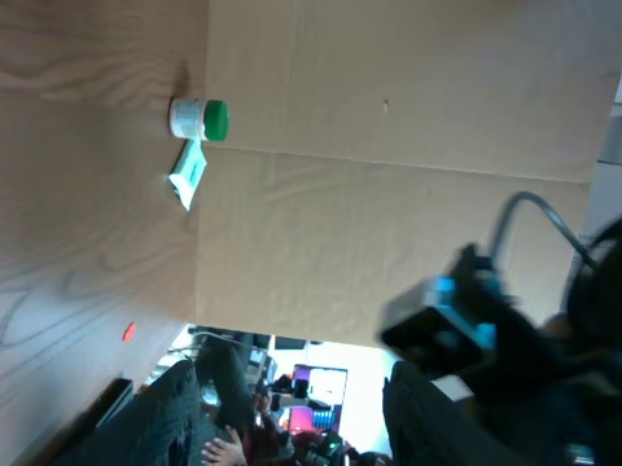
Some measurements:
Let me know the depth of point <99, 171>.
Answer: ~47.2 cm
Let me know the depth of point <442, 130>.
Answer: ~79.4 cm
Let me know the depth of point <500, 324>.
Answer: ~19.6 cm
